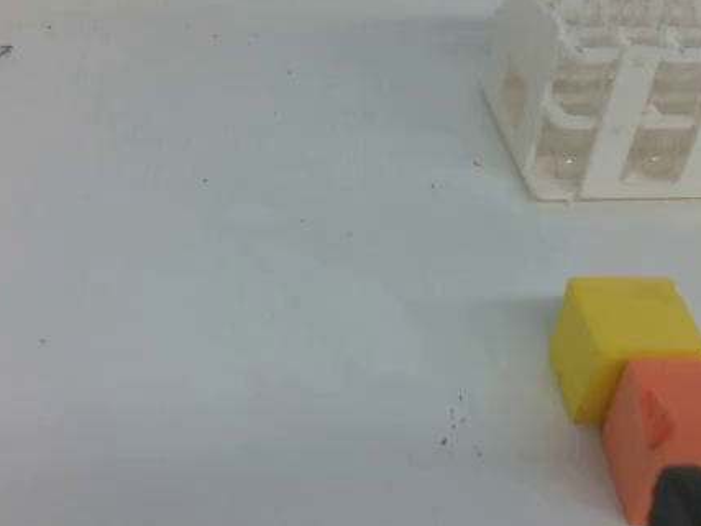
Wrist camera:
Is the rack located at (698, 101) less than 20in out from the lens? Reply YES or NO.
YES.
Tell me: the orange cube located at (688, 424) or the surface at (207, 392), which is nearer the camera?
orange cube located at (688, 424)
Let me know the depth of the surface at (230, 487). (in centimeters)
27.7
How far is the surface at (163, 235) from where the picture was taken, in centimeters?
36.8
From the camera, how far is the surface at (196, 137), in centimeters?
42.4
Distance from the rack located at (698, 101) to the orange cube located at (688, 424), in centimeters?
15.7
